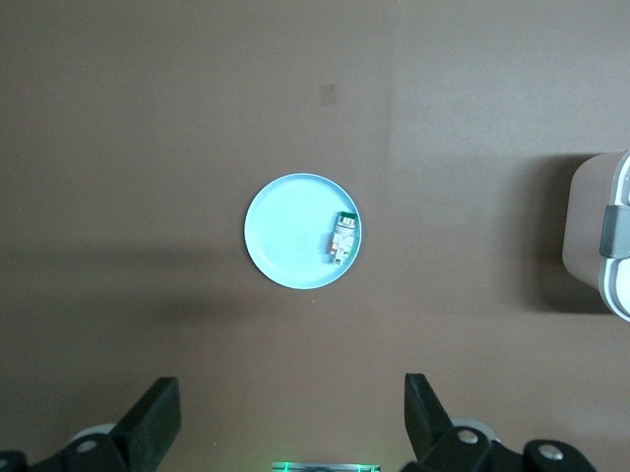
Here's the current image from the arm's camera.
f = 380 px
Question: Looking at this photo, what's the depth of the surface at (x=585, y=250)? No need to be exact.
Answer: approx. 0.52 m

Question: From the camera, how far is the surface at (x=175, y=207)? No need to be exact.
Answer: approx. 0.62 m

Question: What's the distance to the surface at (x=366, y=208) from the camera position? No need to be exact.
Answer: approx. 0.61 m

Question: distance camera the surface at (x=255, y=147)
No need to be exact.
Answer: approx. 0.60 m

Question: What's the camera's distance to the surface at (x=495, y=290)? No need to be exact.
Answer: approx. 0.63 m

Question: I want to know how far the surface at (x=183, y=176) is from the surface at (x=495, y=290). No need to be exact.
Answer: approx. 0.54 m

